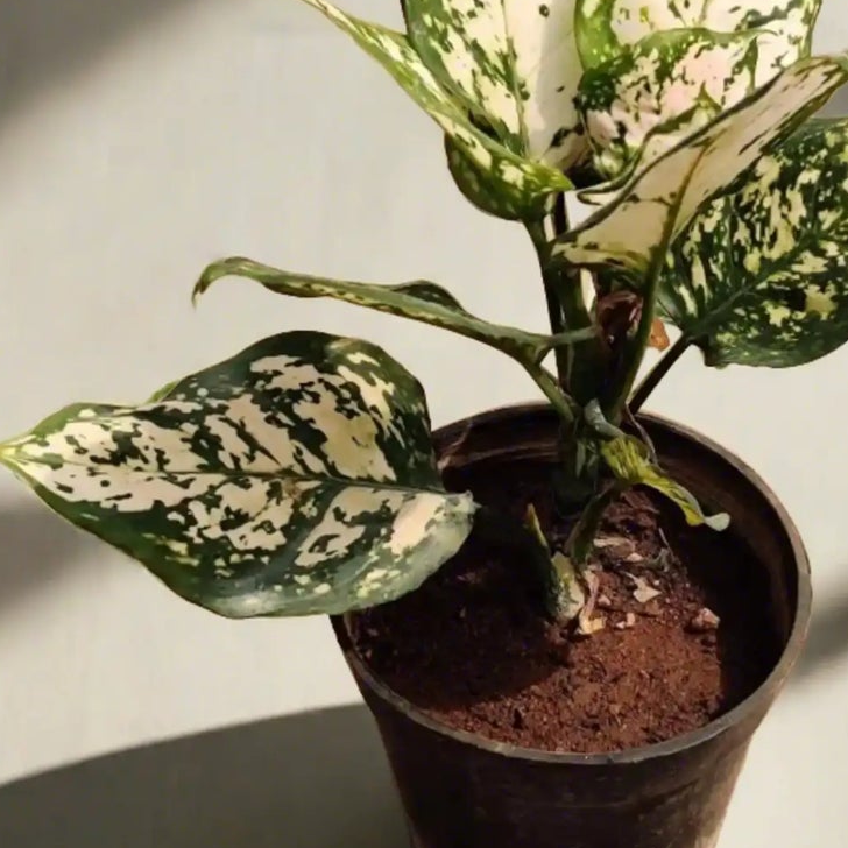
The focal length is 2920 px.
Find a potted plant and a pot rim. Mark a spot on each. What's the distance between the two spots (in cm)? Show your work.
Potted plant: pixel (570, 504), depth ≈ 83.0 cm
Pot rim: pixel (640, 750), depth ≈ 79.9 cm
Difference in the image plane ≈ 6.9 cm
Depth difference = 83.0 - 79.9 = 3.1 cm
Straight-line distance = √(difference in the image plane² + depth difference²) = √(6.9² + 3.1²) = 7.6 cm
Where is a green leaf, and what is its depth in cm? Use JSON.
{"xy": [260, 478], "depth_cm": 74.8}
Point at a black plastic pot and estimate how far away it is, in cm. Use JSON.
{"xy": [586, 810], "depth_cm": 82.3}
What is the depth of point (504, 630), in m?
0.857
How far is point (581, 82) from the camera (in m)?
0.765
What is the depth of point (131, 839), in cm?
94.7
